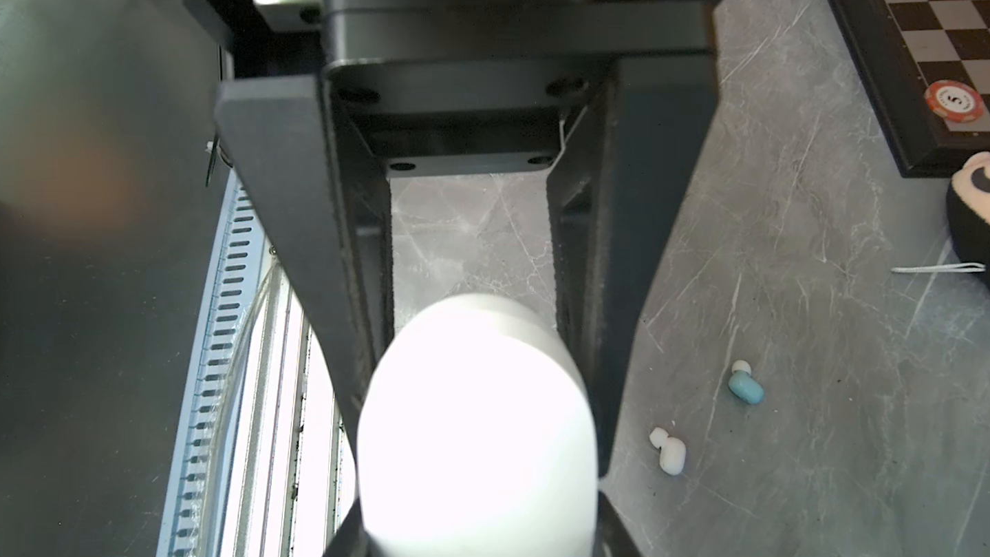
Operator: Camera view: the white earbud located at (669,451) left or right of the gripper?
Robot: Right
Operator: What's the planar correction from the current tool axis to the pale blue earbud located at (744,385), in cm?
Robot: 18.1 centimeters to the right, 13.1 centimeters down
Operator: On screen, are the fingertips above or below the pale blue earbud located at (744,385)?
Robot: Below
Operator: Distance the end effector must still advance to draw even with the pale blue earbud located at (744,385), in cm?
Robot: Around 17.9 centimeters
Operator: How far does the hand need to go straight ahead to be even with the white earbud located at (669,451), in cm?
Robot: Around 15.1 centimeters
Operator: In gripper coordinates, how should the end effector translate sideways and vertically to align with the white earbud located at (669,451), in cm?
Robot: 12.4 centimeters to the right, 15.7 centimeters down
